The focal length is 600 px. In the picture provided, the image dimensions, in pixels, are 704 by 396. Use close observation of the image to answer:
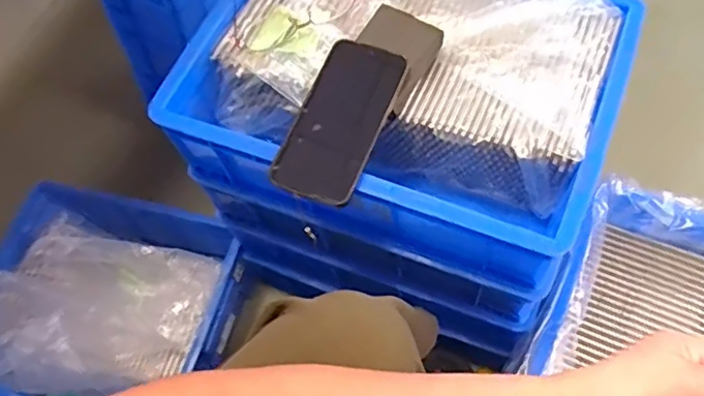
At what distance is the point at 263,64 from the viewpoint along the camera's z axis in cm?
60.9

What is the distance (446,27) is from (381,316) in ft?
1.082

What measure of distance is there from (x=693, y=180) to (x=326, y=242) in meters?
0.643

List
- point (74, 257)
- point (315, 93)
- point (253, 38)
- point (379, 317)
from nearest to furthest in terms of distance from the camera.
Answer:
point (379, 317) < point (315, 93) < point (253, 38) < point (74, 257)

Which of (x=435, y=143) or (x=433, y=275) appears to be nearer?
(x=435, y=143)

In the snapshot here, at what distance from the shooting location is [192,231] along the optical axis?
0.853 meters

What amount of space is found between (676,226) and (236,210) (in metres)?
0.536

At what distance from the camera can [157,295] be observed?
32.11 inches

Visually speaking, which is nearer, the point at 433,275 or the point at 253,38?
the point at 253,38

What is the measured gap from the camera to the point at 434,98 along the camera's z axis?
587 mm

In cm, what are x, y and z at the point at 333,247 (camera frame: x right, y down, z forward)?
(-2.2, 6.1, 72.6)

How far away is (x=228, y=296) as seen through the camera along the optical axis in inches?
32.05

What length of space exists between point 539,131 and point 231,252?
1.503ft

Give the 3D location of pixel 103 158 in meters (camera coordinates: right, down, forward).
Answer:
(-0.478, -0.074, 1.194)

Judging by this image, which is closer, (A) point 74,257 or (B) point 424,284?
(B) point 424,284

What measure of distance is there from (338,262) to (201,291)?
7.88 inches

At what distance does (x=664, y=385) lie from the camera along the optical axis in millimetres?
298

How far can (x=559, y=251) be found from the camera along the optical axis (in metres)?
0.481

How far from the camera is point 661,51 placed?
1088 millimetres

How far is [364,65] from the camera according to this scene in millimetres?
555

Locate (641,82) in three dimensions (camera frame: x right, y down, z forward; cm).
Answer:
(51.9, -20.7, 106.2)

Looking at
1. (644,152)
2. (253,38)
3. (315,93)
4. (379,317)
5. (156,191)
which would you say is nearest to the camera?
(379,317)

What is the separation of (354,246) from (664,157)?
0.606 meters
